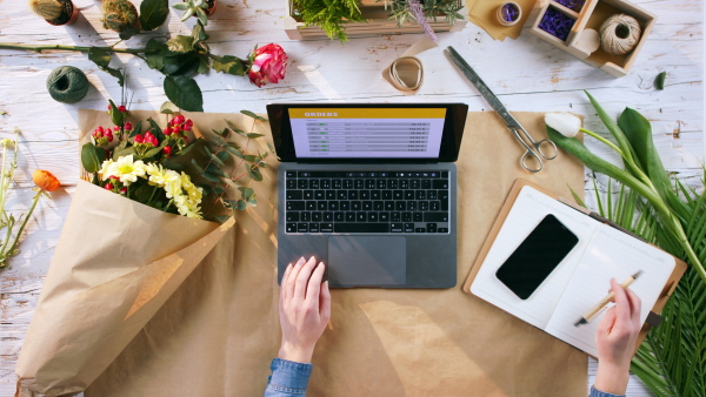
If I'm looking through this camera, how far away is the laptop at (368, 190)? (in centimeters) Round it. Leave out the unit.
86
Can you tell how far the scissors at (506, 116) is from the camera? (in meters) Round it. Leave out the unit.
0.88
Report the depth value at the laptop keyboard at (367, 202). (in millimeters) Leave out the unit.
867
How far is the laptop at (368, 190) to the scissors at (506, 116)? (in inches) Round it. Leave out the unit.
10
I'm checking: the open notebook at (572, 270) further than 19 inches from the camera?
Yes.
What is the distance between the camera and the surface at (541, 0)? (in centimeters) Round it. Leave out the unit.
87
